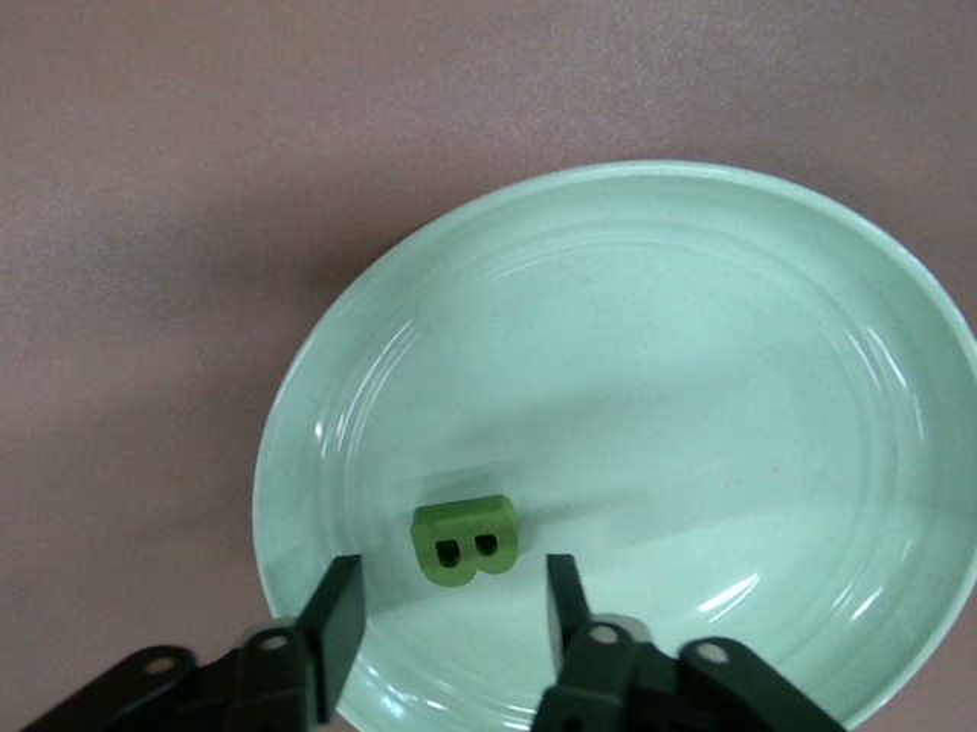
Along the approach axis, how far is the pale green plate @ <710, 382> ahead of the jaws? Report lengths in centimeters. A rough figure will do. 1
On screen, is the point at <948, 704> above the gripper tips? no
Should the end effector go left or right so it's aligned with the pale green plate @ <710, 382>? right
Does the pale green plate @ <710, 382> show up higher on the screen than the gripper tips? yes
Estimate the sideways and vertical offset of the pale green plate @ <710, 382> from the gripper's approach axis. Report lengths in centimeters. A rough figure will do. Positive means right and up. [7, 5]
